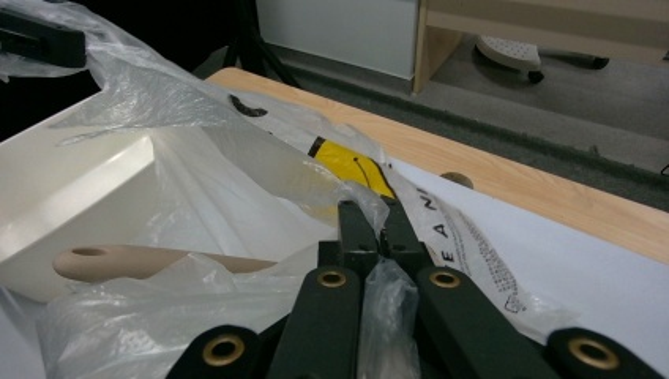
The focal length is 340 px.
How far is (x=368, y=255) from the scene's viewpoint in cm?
8.1

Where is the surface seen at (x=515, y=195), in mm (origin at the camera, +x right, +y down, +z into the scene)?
(235, 5, 440)

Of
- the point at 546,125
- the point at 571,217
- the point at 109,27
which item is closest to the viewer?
the point at 109,27

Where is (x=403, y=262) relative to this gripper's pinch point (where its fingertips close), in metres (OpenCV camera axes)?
(0.007, 0.009, -0.031)

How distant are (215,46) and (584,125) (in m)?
1.65

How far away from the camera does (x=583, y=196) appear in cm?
42.9

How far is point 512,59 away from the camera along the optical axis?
1.56 metres

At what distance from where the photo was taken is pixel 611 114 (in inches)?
54.15

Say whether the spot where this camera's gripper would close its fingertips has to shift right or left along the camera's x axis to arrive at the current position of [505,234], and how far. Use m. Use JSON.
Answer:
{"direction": "right", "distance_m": 0.182}

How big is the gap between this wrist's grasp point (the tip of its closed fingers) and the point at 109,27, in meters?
0.21

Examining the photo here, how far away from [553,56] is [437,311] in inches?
81.53

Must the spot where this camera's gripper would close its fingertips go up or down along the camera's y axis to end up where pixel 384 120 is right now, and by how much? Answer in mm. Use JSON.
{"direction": "up", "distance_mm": 124}

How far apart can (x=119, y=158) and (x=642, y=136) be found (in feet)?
5.51

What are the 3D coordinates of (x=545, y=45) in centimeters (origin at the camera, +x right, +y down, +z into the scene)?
(73.5, -50.6, 117.9)

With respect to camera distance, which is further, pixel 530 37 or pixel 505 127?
pixel 505 127

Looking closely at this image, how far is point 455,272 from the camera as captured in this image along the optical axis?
0.07m

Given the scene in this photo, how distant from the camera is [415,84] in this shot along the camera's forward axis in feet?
5.15

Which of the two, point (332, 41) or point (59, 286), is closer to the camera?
point (59, 286)

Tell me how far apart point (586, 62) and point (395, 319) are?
2072mm

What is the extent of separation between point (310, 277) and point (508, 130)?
1.50 m

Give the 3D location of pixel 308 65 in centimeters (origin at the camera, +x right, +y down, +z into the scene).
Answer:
(-13.4, -67.3, 183.8)

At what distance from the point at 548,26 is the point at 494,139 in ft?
1.36

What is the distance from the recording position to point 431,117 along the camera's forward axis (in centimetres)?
147.1

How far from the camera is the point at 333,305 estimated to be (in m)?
0.06

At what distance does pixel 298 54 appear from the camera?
6.061ft

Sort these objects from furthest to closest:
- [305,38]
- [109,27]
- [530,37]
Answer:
[305,38] → [530,37] → [109,27]
